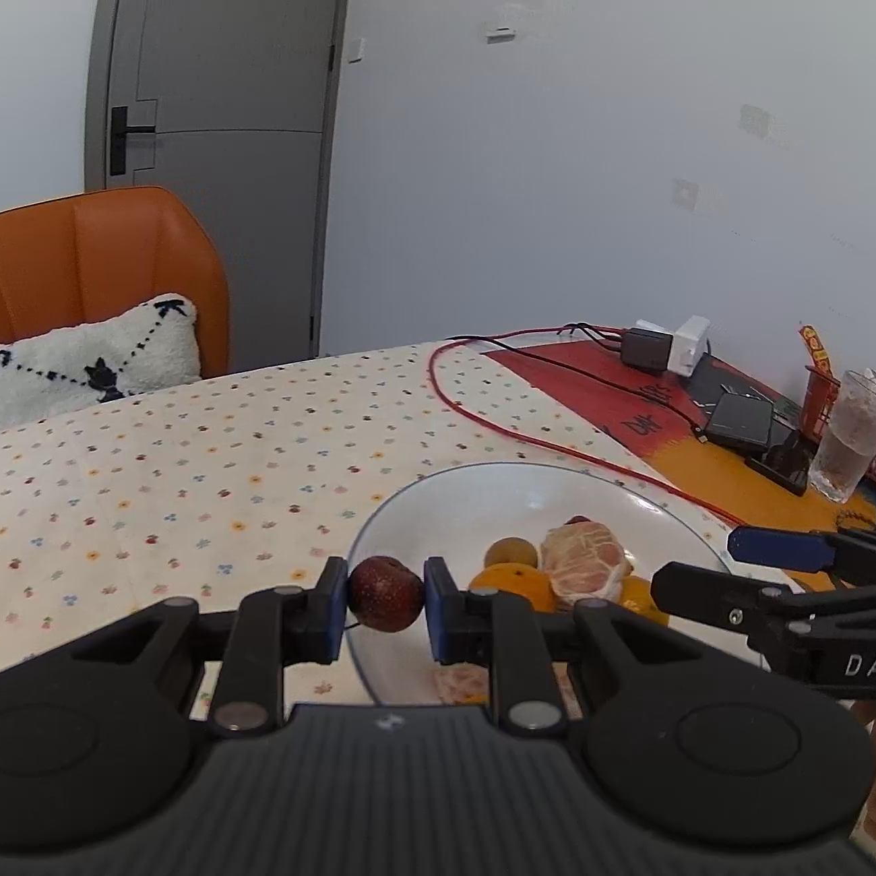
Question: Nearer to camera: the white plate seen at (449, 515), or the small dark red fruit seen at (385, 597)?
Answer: the small dark red fruit

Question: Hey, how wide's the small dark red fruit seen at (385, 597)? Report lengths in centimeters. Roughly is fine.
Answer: 2 centimeters

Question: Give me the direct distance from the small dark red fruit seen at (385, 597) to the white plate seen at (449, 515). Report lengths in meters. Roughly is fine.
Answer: 0.15 meters

